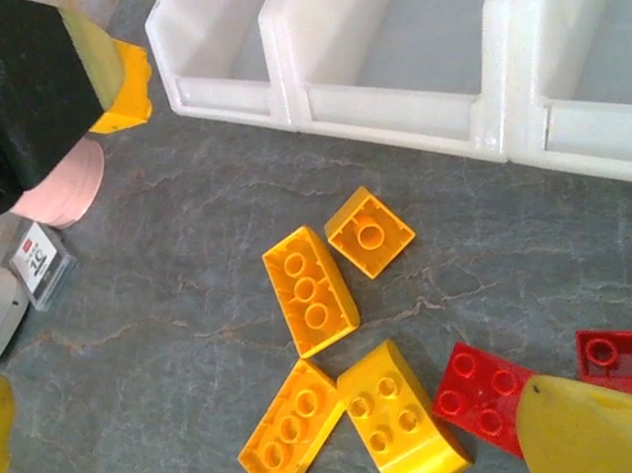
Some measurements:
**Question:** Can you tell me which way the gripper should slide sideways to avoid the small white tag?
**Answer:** right

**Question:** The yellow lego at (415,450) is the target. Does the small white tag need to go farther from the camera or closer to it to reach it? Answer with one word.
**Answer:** closer

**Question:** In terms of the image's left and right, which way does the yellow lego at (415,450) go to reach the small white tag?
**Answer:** left

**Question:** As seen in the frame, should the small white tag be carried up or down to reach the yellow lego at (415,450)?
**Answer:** down

